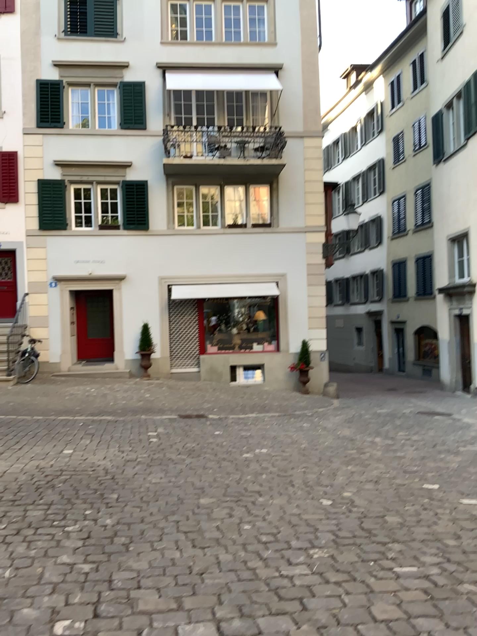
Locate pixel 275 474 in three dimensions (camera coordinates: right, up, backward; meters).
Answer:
(0.33, -1.43, -4.62)

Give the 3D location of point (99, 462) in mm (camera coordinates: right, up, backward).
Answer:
(-1303, -1425, -4992)

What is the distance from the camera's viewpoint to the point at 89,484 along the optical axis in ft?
14.1

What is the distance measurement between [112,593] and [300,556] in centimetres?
105

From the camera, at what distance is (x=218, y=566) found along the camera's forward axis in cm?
286

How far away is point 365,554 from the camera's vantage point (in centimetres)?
302

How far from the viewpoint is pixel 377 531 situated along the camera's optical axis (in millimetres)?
3355

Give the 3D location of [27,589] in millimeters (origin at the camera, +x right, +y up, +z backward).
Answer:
(-1033, -1365, -2602)

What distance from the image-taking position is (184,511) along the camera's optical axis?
369 centimetres

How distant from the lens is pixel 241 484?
4.34 m

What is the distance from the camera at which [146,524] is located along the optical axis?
346 centimetres

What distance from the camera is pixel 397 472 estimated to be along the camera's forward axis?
465cm

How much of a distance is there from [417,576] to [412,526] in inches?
28.2

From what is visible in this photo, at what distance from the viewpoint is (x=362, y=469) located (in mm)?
4738
